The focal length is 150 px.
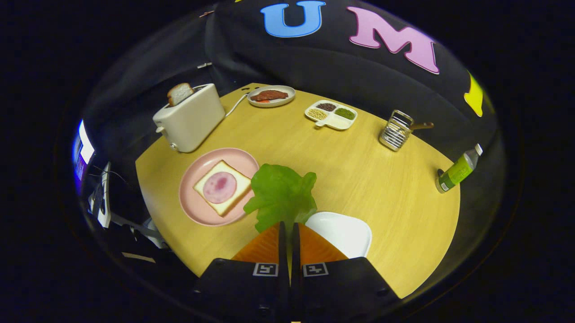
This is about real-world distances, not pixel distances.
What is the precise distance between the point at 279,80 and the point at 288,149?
0.55 metres

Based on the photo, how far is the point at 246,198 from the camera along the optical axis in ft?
0.89

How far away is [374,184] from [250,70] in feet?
2.99

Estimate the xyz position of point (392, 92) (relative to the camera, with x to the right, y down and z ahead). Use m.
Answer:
(0.381, -0.325, 0.384)

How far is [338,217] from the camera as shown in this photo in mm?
254

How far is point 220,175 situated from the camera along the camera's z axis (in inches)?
11.21

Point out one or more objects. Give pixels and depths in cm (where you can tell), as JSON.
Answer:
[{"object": "table", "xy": [382, 179], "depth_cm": 30.5}, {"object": "bread", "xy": [222, 187], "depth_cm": 26.8}, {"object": "white tray", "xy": [346, 233], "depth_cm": 23.2}, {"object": "toaster", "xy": [191, 119], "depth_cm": 32.0}, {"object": "leafy greens", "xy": [281, 197]}, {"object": "pink plate", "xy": [193, 206], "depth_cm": 25.6}]

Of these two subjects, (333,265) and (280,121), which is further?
(280,121)

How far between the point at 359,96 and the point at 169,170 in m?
0.76

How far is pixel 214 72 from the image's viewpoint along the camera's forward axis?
28.19 inches

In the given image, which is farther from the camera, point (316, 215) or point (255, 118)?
point (255, 118)

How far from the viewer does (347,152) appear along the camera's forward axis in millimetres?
366

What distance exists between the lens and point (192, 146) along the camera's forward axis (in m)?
0.37

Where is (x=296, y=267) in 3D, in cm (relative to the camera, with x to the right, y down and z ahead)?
(0.3, 7.2, 7.2)

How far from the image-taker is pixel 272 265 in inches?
2.58

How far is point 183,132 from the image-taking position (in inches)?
12.33

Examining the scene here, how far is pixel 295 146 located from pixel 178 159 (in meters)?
0.37

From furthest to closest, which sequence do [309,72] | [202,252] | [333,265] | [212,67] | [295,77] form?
[212,67]
[295,77]
[309,72]
[202,252]
[333,265]
